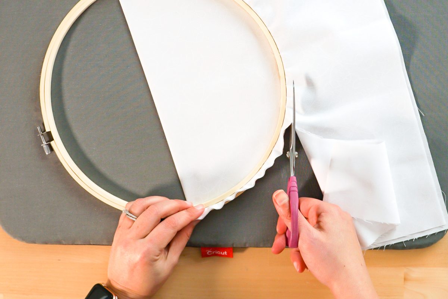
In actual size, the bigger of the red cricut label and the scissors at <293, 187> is the scissors.
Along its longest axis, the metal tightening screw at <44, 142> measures 4.0 cm.
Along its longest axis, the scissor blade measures 11.8 cm.
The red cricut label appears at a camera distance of 60.4 cm.
